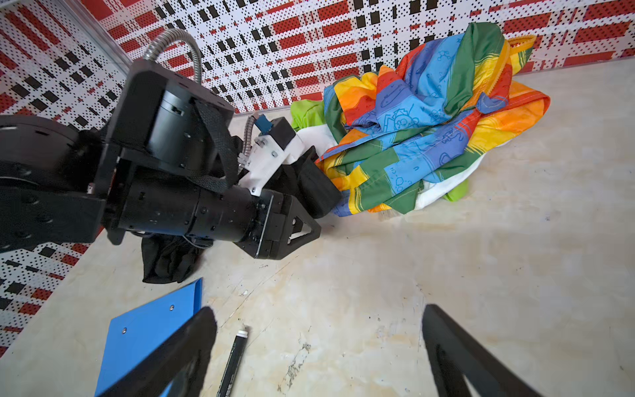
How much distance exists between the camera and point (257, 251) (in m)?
0.218

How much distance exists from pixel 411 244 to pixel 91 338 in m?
0.564

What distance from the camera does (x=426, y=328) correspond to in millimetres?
91

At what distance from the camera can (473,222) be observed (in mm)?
306

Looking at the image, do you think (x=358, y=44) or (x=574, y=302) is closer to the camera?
(x=574, y=302)

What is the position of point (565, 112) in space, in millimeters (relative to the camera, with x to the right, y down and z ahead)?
(396, -124, 360)

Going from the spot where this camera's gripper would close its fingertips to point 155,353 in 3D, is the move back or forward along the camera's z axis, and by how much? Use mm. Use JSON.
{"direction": "back", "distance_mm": 22}

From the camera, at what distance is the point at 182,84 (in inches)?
6.12

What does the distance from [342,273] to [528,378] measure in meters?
0.208

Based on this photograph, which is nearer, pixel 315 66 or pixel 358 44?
pixel 358 44

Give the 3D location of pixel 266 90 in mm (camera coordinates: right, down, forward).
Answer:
(-166, -293, 673)

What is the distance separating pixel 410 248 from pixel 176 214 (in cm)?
28.3

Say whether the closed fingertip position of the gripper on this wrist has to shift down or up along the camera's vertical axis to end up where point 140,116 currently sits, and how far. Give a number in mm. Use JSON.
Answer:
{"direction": "up", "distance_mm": 98}

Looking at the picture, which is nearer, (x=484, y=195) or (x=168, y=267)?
(x=484, y=195)

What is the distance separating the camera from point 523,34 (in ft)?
1.415

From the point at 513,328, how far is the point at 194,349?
0.993ft

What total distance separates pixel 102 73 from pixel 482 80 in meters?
0.915

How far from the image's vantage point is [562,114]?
1.181ft

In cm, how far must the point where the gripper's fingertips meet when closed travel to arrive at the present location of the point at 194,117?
14.9

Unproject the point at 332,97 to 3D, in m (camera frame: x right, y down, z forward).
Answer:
(0.022, -0.181, 0.445)

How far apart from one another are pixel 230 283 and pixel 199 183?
230 millimetres

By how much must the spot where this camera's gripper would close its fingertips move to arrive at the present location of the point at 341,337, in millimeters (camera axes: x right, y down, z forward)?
(26, 118, 183)

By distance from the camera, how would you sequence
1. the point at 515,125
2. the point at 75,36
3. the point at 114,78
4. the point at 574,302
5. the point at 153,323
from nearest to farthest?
the point at 574,302
the point at 515,125
the point at 153,323
the point at 75,36
the point at 114,78

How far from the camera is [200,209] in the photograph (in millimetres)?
198

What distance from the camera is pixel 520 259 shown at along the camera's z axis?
0.266 meters

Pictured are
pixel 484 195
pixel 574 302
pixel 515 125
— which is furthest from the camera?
pixel 484 195

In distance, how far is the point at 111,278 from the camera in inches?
18.15
